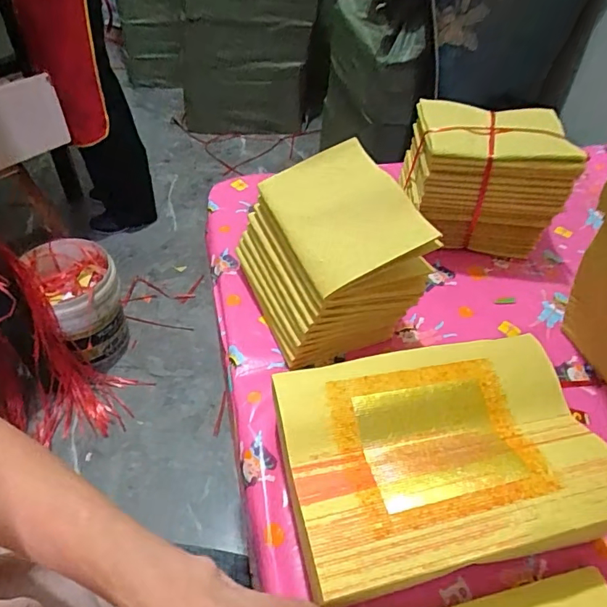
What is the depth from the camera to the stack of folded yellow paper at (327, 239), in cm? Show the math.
Edge pixels: (298, 163), (384, 341)
Actual size across the view ≈ 19.9 cm
Size in pixels = √((384 − 298)² + (341 − 163)²) = 198 px
Focal length ≈ 480 px
Distance = focal length × actual size / size in pixels = 480 × 19.9 / 198 = 48.2 cm
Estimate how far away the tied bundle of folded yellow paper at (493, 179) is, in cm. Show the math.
Edge pixels: (400, 171), (583, 171)
Actual size across the view ≈ 22.3 cm
Size in pixels = 583 − 400 = 183 px
Distance = focal length × actual size / size in pixels = 480 × 22.3 / 183 = 58.5 cm
